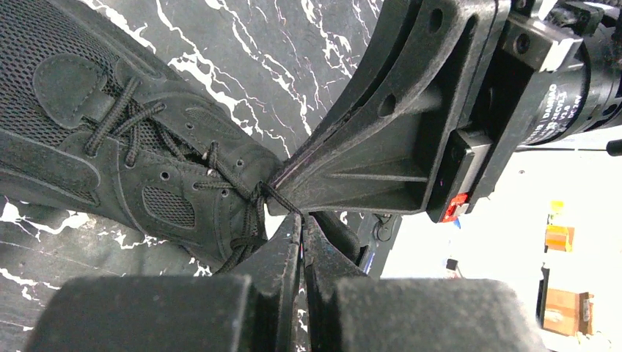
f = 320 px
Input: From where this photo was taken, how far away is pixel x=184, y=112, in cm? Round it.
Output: That's 16 cm.
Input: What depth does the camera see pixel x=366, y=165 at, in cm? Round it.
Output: 15 cm from the camera.
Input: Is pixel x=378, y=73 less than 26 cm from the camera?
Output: Yes
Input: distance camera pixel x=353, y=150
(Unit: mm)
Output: The depth is 145 mm.
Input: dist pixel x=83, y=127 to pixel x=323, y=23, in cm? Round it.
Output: I'd say 29 cm.
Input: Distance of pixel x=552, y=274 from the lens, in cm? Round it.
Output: About 186 cm from the camera.
